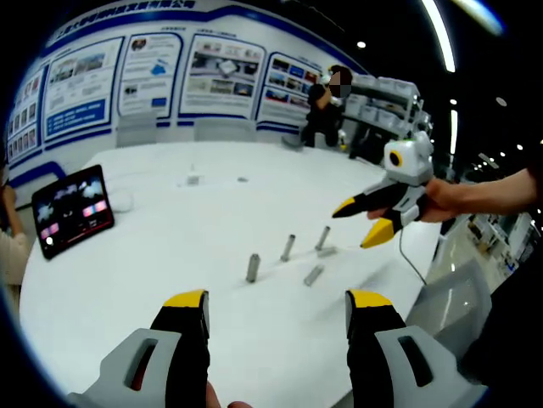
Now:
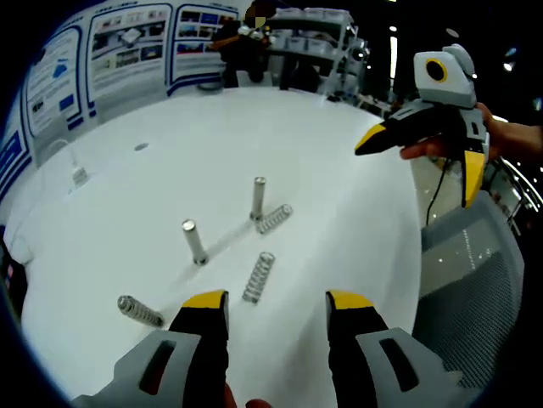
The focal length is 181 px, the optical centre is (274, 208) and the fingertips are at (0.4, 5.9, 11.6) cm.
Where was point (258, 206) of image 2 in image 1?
[321, 242]
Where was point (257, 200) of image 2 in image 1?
[322, 239]
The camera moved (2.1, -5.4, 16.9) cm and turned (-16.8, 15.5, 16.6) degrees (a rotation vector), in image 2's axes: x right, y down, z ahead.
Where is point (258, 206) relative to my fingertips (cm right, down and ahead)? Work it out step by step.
Match in image 1: (321, 242)
Lens distortion: small
Without the rotation = (321, 242) rotated by (16.8, -15.5, -16.6) degrees = (271, 181)
Disparity in y = 181 - 206 = -25 px
Pixels from centre = 181 - 208 = -27 px
Depth = (focal length * move down - pixels from centre * move ahead) / disparity = (181 * (-5.4) - (-27) * 16.9) / (-25) = (-977.4 - (-456.3)) / (-25) = -521.1 / (-25) = 20.8 cm
Right of the camera = (x - centre x) * depth / focal length = (258 - 274) * 20.8 / 181 = -1.8 cm
Down from the camera = (y - centre y) * depth / focal length = (206 - 208) * 20.8 / 181 = -0.2 cm
From the fingertips = (right, down, depth) - fingertips = (-1.8, -0.2, 20.8) - (0.4, 5.9, 11.6) = (-2.2, -6.1, 9.2) cm
Between the fingers? no
